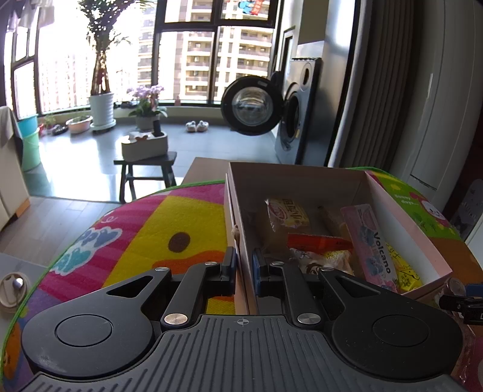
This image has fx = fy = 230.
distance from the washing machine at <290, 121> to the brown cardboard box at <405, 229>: 1.50 meters
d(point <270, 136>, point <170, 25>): 1.77 meters
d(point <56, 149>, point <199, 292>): 2.51 meters
